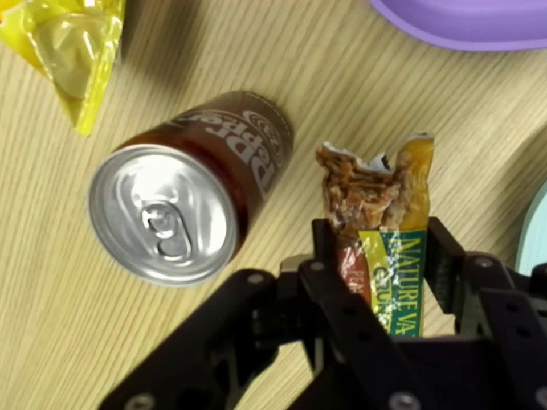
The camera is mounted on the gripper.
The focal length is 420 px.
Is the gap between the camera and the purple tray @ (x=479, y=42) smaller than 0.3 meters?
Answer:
Yep
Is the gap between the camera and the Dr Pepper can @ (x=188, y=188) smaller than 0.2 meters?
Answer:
Yep
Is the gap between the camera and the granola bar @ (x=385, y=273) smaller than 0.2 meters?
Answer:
Yep
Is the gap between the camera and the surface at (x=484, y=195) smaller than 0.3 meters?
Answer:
Yep
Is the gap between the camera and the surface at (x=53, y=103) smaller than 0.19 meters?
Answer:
Nope
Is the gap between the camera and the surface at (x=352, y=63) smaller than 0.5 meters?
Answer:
Yep
